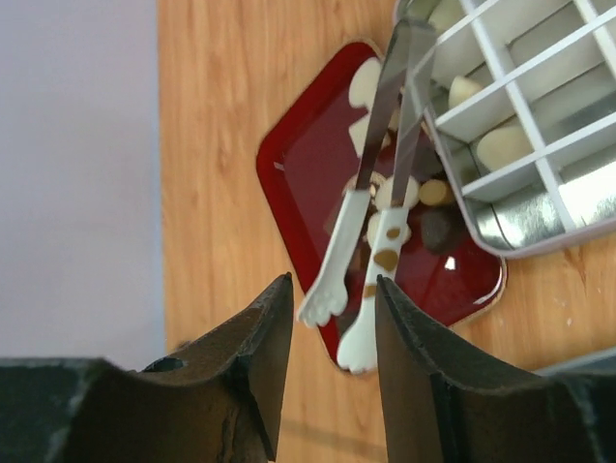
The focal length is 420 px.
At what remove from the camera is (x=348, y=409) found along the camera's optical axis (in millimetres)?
350

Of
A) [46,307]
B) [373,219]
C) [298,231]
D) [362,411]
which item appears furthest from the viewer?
[46,307]

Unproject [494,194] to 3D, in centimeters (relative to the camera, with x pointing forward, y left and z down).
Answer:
(24.5, -11.3, -2.3)

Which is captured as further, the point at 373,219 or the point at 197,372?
the point at 373,219

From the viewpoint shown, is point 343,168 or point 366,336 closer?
point 366,336

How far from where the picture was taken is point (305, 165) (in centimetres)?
39.9

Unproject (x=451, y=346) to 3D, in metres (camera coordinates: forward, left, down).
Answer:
(0.084, -0.030, 0.024)

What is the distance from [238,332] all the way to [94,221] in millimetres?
515

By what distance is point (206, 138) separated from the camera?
0.52m

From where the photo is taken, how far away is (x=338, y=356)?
0.29 m

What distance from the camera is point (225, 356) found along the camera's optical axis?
80 millimetres

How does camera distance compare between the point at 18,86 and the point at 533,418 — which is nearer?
the point at 533,418

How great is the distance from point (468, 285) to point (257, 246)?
9.19 inches

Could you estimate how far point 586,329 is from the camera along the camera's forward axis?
22.9 cm

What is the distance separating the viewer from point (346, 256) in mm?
323

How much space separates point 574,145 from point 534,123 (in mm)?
23

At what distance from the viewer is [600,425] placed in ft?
0.10

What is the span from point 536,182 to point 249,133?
306mm

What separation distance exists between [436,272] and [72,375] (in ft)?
0.93

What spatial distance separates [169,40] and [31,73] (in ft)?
0.58

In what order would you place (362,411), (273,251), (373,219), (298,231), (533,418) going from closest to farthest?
(533,418), (373,219), (362,411), (298,231), (273,251)

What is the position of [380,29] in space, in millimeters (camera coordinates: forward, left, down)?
(343, -60, -167)

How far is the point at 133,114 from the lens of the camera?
1.942 ft
